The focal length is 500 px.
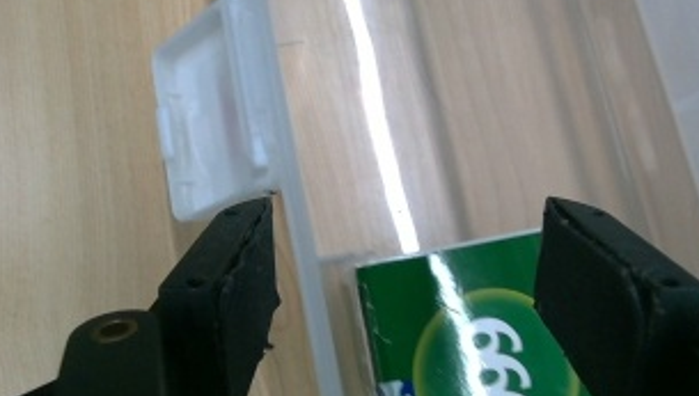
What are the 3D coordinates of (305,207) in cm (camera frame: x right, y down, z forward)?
(-2.1, 0.4, 24.2)

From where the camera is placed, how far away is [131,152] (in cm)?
24.1

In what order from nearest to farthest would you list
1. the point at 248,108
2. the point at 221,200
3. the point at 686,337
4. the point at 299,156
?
the point at 686,337 < the point at 248,108 < the point at 221,200 < the point at 299,156

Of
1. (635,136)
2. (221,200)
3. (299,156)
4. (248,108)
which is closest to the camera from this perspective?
(248,108)

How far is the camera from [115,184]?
0.237 m

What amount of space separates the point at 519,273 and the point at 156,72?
6.01 inches

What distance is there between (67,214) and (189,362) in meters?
0.194

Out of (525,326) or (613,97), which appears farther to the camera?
(613,97)

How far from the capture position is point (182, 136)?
18.3 centimetres

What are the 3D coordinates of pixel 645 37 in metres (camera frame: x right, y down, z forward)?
(0.171, -0.093, 0.282)

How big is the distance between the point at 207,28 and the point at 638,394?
0.170m

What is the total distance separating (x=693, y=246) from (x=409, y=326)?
194mm

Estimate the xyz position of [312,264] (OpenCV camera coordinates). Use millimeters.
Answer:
(-17, 32, 237)

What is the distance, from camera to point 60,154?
23.7cm

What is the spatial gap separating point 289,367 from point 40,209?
13.5 cm

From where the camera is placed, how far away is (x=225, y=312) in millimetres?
71

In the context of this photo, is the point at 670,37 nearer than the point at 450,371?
No

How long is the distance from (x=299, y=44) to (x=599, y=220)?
0.670 feet

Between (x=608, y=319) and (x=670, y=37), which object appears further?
(x=670, y=37)

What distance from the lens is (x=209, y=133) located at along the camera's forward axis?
176 millimetres

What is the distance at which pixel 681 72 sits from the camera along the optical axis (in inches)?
11.00

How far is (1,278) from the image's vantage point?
0.733 ft

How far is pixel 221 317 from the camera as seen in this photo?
7.0 cm
